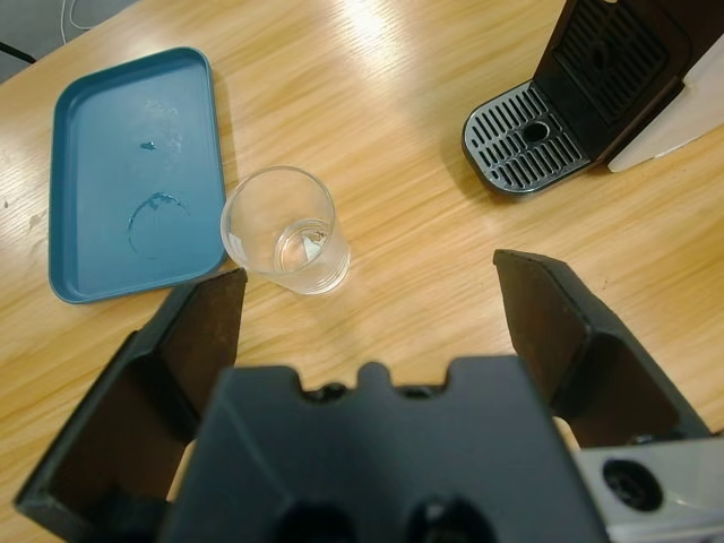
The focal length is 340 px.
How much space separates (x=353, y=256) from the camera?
0.283 m

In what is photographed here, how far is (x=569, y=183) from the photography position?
0.275 meters

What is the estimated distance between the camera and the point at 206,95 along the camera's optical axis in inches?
12.73

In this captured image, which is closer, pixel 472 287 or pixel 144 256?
pixel 472 287

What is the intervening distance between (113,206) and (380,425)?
0.371m

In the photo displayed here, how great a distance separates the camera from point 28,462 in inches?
10.89

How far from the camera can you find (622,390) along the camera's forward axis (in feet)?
0.231

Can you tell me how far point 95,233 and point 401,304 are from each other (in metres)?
0.290

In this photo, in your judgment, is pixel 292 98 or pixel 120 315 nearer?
pixel 120 315

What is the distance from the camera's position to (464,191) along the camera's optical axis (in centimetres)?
28.3

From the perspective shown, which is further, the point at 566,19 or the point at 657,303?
the point at 657,303

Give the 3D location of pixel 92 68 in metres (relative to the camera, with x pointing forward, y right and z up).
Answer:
(0.348, -0.295, 0.239)

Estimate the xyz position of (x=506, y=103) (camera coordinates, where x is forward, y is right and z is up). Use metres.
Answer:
(0.265, 0.108, 0.150)

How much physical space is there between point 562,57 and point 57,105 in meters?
0.458

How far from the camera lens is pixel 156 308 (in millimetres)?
291

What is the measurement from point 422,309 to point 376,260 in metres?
0.056

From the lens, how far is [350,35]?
322 mm
